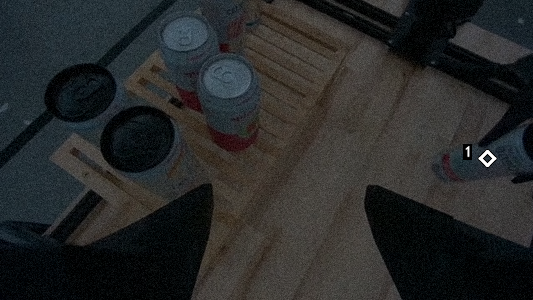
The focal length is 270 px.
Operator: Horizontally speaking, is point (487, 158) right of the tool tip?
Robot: yep
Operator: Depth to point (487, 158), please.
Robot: approx. 0.361 m
